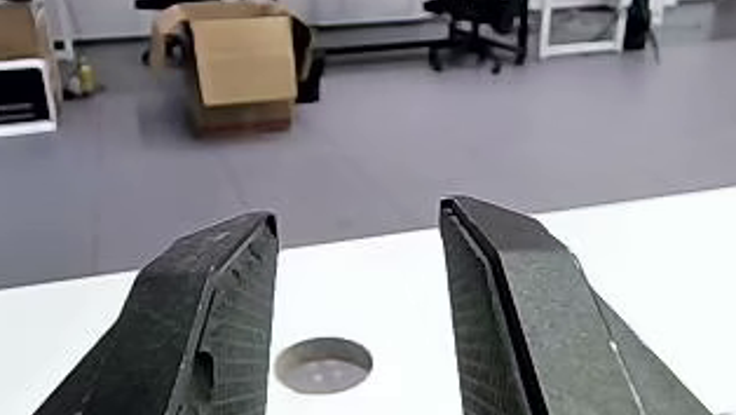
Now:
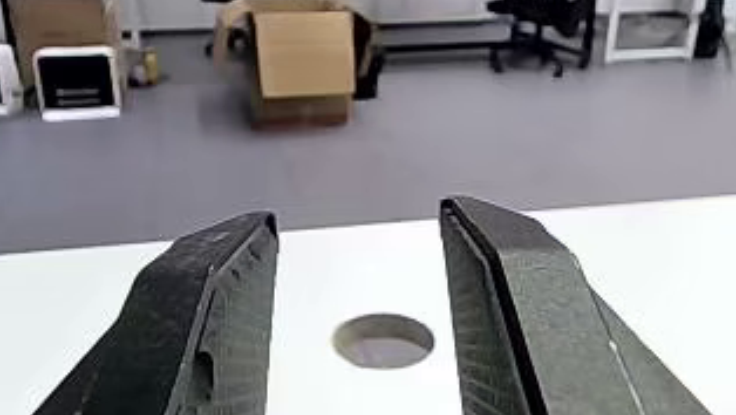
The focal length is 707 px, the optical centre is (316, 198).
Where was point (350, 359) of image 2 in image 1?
[290, 386]
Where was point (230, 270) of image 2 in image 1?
on the gripper
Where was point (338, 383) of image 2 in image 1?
out of view
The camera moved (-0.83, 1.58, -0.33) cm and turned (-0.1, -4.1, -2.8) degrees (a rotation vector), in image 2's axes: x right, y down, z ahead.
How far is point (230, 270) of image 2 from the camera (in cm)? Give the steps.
Match in image 1: it moves with the camera, so can't triangulate
Depth ≈ 7.8 cm
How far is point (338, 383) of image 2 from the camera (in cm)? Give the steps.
Match in image 1: out of view, so can't triangulate
Depth ≈ 35.8 cm
